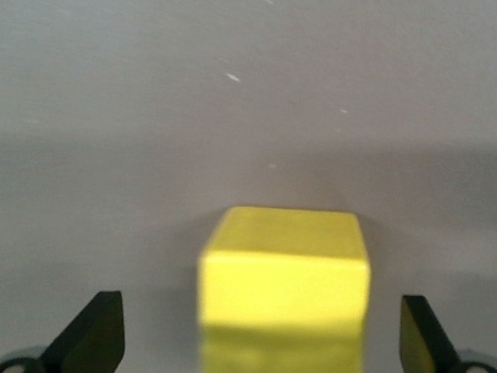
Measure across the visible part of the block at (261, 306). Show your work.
Real size ≈ 4.9 cm
Endpoints: (198, 302), (365, 313)
Size in pixels = √((365 - 198)² + (313 - 302)²) = 167 px
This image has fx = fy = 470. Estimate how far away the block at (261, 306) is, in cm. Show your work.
Depth = focal length × real size / size in pixels = 470 × 4.9 / 167 = 13.8 cm
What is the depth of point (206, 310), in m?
0.137
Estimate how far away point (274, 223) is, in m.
0.166
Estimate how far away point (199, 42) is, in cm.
17.3
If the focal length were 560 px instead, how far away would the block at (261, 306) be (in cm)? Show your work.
Depth = focal length × real size / size in pixels = 560 × 4.9 / 167 = 16.4 cm
